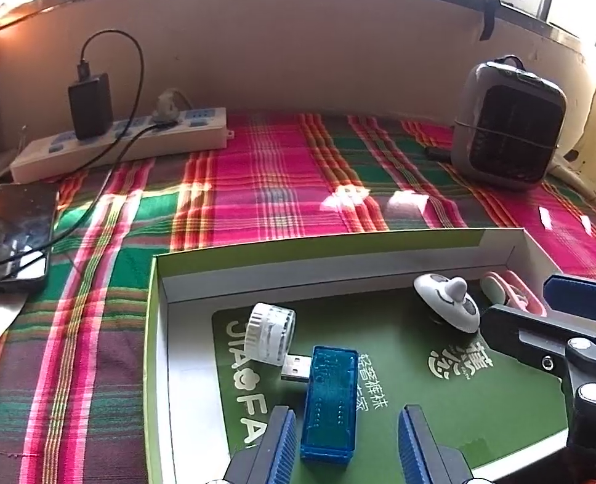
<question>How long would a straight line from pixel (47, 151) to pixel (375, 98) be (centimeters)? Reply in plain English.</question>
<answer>approx 42.2 cm</answer>
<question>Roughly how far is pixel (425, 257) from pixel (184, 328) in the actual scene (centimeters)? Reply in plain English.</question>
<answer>I get 15.0 cm.</answer>
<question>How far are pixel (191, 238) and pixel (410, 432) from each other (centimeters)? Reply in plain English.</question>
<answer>~20.5 cm</answer>
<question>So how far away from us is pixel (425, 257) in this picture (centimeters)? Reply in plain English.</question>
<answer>It's roughly 23.0 cm from the lens.</answer>
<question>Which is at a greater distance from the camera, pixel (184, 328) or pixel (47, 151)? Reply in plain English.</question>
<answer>That's pixel (47, 151).</answer>
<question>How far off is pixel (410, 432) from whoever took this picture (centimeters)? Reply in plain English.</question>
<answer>9.2 cm or so.</answer>
